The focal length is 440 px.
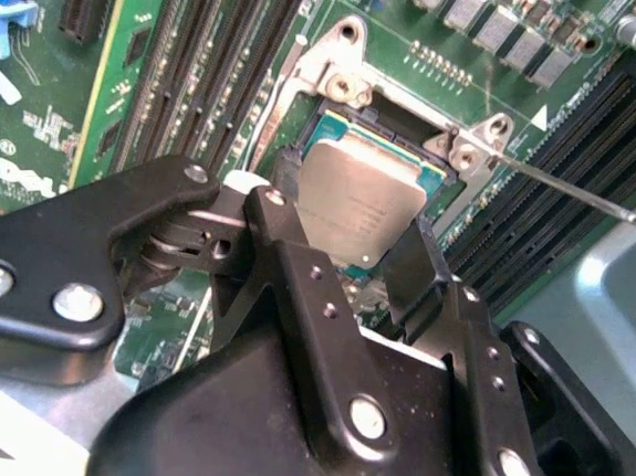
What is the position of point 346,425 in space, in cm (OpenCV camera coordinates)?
(0.4, 2.5, 5.9)

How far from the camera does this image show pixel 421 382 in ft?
0.280

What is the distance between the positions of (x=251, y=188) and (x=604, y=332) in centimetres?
12.9

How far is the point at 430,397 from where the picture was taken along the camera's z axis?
8.3 centimetres

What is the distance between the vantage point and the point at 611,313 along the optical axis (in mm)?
152

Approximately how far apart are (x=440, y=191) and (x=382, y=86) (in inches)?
1.73

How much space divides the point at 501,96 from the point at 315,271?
8.9 centimetres

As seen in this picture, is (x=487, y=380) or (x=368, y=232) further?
(x=368, y=232)

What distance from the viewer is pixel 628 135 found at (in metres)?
0.136

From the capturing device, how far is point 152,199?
0.088 metres

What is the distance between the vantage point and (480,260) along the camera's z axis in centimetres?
16.7

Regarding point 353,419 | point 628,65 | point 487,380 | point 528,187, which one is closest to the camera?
point 353,419

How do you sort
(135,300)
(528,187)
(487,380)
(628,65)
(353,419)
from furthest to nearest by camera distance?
(135,300) → (528,187) → (628,65) → (487,380) → (353,419)

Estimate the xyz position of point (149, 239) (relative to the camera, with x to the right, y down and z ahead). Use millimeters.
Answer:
(-38, 0, 100)

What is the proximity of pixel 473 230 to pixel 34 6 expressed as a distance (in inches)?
6.11

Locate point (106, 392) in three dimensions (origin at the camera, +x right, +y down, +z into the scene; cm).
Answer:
(-3.0, 2.2, 6.1)

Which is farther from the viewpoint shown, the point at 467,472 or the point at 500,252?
the point at 500,252

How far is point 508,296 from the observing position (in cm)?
17.7

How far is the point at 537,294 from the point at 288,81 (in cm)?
13.1

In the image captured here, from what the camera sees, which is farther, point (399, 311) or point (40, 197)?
point (40, 197)

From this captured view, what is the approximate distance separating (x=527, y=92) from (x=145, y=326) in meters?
0.178

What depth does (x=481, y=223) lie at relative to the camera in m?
0.158

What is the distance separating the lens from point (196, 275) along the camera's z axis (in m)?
0.179
